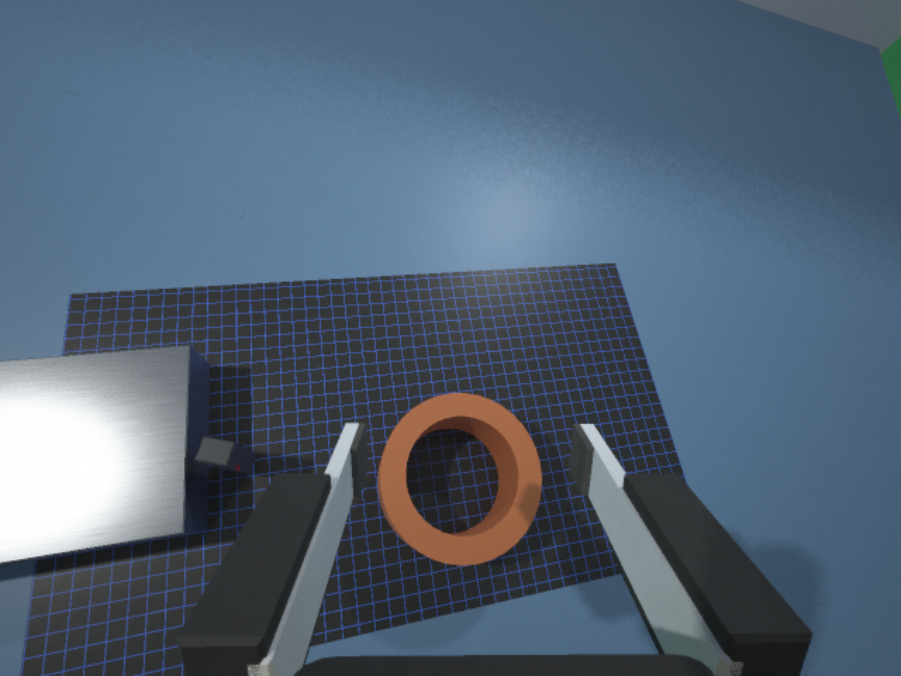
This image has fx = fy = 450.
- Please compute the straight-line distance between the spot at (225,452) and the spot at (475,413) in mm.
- 158 millimetres
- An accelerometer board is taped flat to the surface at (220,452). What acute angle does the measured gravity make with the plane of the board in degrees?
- 89°
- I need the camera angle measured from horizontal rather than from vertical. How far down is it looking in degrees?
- 66°
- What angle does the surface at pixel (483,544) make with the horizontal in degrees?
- 0°
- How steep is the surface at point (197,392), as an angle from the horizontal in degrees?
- 90°
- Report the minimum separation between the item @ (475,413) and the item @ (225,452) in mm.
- 88 millimetres
